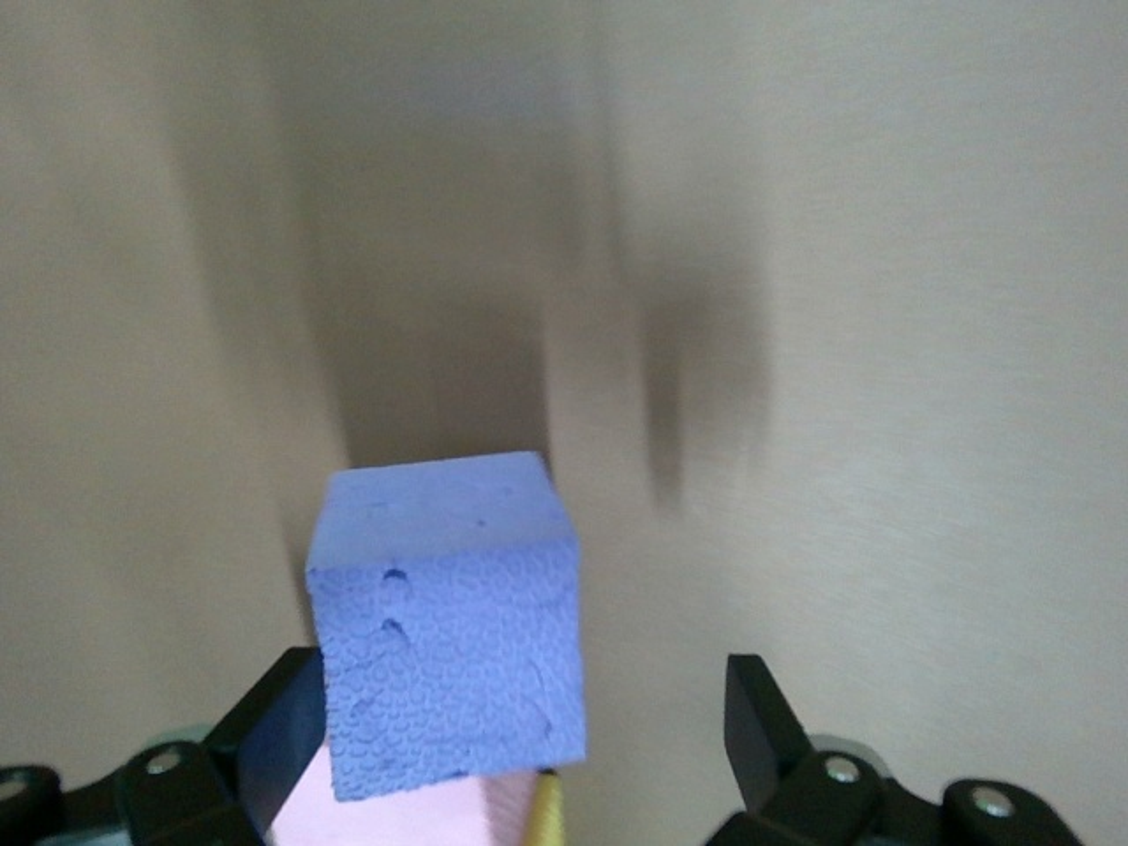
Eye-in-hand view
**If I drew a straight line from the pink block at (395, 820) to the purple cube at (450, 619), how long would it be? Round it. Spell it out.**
nine centimetres

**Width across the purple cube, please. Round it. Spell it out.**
five centimetres

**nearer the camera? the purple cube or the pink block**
the purple cube

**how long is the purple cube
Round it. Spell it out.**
seven centimetres

